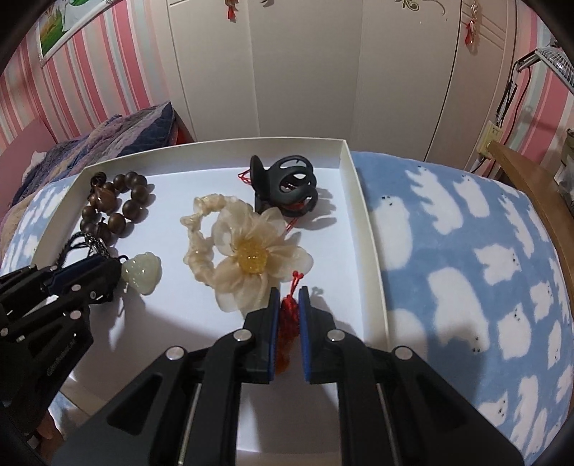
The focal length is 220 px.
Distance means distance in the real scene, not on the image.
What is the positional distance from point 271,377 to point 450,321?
0.137 metres

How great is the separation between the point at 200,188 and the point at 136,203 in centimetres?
6.7

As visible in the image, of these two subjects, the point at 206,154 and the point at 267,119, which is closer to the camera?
the point at 206,154

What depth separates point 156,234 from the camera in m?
0.168

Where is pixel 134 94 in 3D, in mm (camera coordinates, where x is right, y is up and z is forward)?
(-1204, 1114, 1145)

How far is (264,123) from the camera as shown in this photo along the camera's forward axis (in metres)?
0.867

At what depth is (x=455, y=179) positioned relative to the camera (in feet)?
0.667

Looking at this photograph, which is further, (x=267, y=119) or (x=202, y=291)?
(x=267, y=119)

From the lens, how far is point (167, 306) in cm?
13.3

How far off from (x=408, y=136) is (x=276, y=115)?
0.604 meters

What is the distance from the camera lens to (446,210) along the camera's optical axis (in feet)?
0.576

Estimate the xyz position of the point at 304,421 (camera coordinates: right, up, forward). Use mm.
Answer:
(10, -106, 92)

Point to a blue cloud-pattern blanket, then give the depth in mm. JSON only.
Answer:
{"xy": [466, 251], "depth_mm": 148}

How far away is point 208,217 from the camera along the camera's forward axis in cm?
17.7

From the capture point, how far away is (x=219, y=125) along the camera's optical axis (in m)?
0.872

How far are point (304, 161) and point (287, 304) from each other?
0.102 m

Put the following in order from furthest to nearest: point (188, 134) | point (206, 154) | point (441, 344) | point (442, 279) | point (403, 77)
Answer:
point (188, 134) → point (403, 77) → point (206, 154) → point (442, 279) → point (441, 344)

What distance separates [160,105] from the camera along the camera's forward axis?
1.032 m

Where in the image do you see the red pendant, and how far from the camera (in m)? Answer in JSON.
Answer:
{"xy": [287, 315], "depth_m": 0.111}
